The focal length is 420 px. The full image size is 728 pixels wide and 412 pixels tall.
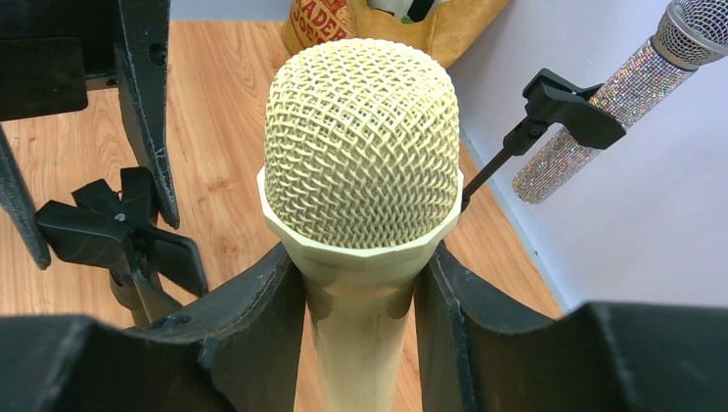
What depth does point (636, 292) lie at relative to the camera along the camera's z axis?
553 millimetres

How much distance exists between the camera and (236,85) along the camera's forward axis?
24.98 inches

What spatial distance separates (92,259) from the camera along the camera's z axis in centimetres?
17.3

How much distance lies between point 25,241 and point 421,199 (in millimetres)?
165

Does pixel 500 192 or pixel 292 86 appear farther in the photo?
pixel 500 192

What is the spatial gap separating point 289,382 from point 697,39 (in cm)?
31.6

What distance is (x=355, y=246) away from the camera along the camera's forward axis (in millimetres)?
87

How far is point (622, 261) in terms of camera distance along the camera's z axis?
22.08 inches

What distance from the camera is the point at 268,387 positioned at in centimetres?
8.1

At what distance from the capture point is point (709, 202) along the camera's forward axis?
46.4 cm

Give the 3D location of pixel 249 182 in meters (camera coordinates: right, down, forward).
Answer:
(-0.154, -0.032, 0.557)

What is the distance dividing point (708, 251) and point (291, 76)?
56.7 centimetres

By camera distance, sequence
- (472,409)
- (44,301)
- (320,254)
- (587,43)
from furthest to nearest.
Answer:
(587,43), (44,301), (320,254), (472,409)

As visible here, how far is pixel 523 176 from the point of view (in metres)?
0.41

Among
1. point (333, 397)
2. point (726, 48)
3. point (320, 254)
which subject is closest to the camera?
point (320, 254)

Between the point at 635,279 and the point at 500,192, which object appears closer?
the point at 635,279

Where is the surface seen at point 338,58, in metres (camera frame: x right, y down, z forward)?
(-0.005, -0.030, 0.084)

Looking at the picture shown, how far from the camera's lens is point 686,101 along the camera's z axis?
46.5 cm

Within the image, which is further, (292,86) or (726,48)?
(726,48)

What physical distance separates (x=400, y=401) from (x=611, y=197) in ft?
1.24

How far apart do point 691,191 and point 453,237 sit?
0.947 feet

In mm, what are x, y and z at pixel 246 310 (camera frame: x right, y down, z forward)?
(-22, 20, 80)

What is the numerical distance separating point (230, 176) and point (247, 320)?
0.51 metres
